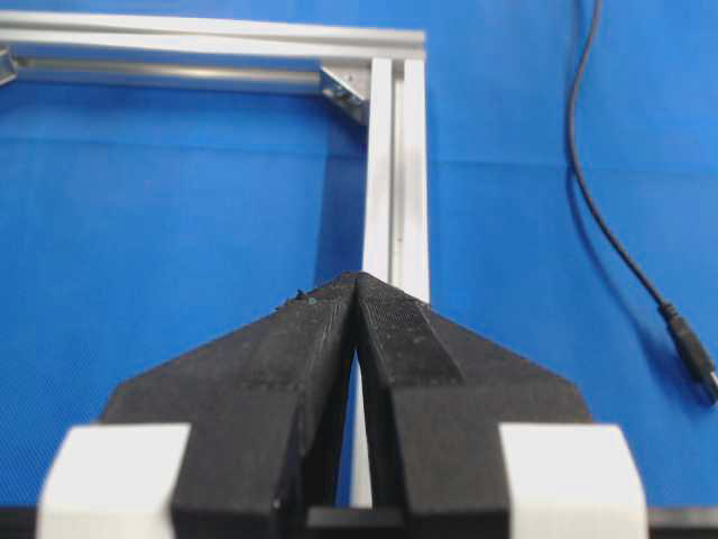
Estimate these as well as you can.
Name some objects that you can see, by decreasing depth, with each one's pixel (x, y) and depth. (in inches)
- silver aluminum frame: [377, 76], 16.1 in
- black USB cable: [698, 362], 12.5 in

